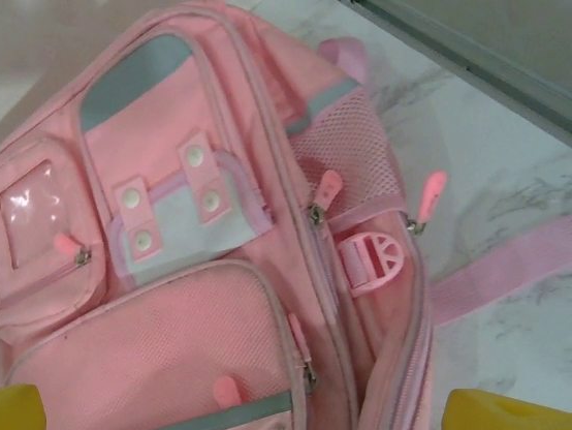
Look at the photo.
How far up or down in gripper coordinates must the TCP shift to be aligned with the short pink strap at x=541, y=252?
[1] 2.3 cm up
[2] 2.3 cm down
[2] 2.3 cm down

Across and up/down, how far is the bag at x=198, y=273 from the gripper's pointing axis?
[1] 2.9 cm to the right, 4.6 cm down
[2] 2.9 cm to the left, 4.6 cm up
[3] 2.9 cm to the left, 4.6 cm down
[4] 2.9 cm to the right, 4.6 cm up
[3] 2.9 cm to the left, 4.6 cm down

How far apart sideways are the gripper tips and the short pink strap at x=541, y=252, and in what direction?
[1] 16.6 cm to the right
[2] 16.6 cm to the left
[1] 16.6 cm to the right

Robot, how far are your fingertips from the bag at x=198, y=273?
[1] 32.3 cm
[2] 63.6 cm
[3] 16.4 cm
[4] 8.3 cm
[3] 16.4 cm

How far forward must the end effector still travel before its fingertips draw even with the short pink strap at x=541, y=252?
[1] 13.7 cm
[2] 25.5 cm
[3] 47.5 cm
[1] 13.7 cm

